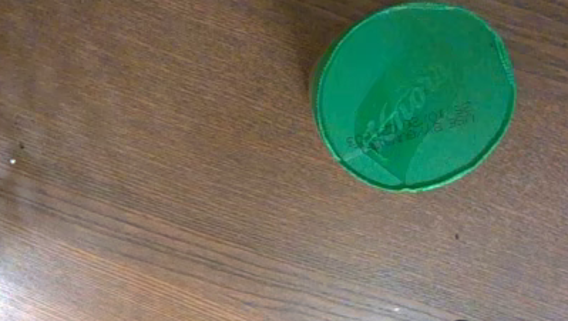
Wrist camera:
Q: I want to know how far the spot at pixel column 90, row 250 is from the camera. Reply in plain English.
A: 274 mm.
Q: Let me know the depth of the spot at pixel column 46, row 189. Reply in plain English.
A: 267 mm from the camera.
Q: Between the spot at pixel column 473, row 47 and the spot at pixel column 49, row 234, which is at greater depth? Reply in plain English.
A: I'd go with the spot at pixel column 49, row 234.
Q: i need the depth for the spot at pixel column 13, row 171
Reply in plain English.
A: Somewhere near 265 mm.
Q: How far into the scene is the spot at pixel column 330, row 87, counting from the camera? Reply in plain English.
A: 167 mm.
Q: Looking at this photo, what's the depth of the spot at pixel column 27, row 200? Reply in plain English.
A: About 269 mm from the camera.
